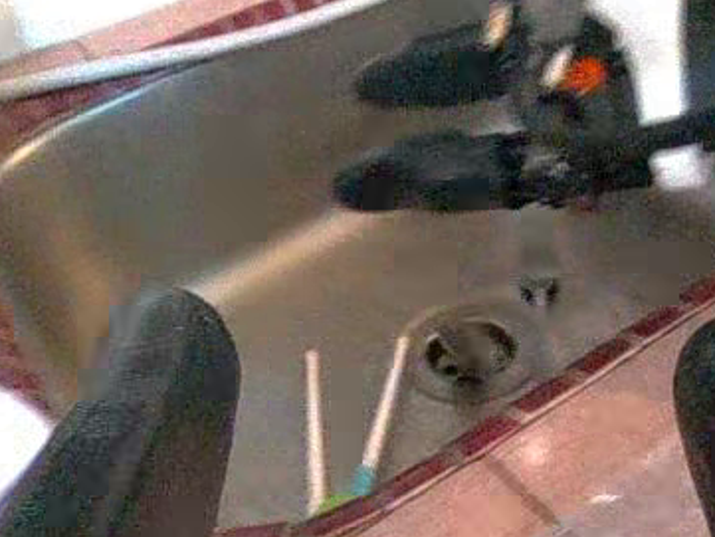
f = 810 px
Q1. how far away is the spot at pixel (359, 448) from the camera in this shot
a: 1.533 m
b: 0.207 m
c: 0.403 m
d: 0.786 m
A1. c

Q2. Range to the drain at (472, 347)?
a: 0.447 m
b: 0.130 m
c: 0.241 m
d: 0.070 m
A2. a

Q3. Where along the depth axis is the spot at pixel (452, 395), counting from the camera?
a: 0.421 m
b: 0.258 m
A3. a

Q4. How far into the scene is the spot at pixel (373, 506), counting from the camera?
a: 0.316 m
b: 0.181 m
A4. b

